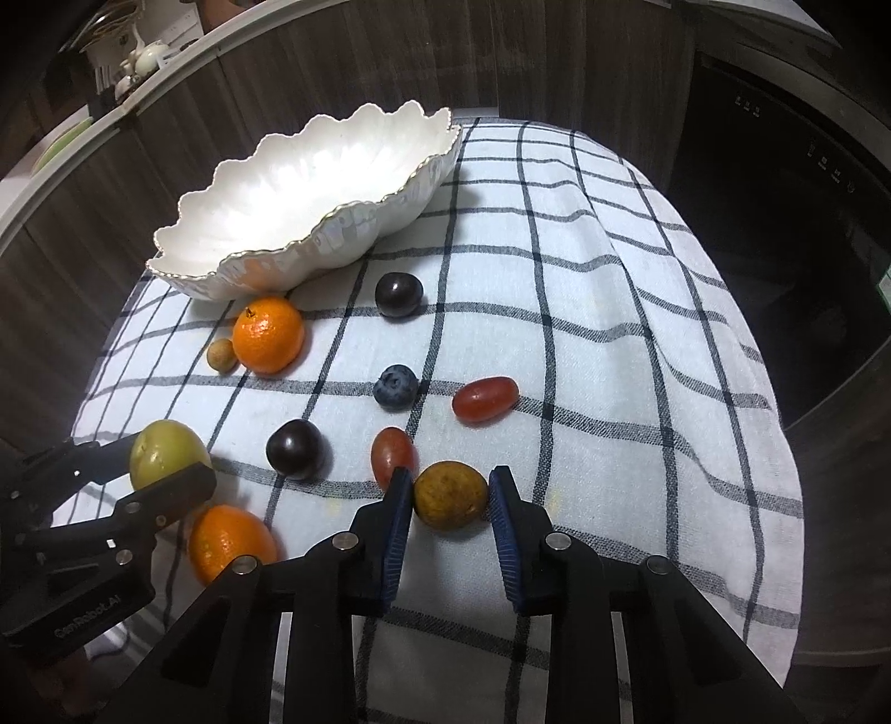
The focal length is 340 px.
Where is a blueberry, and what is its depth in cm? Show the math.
Position in the image: (397, 385)
Edge pixels: (383, 407), (411, 369)
Apparent span = sqrt((411 - 383)**2 + (407 - 369)**2) = 47 px
True span ~ 2.2 cm
Depth = focal length * true span / apparent span = 340 * 2.2 / 47 = 15.9 cm
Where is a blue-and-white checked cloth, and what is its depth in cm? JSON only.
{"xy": [561, 275], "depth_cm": 19.4}
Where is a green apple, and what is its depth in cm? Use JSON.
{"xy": [168, 446], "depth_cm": 12.0}
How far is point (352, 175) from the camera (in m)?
0.302
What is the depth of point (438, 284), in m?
0.207
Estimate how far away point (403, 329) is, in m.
0.193
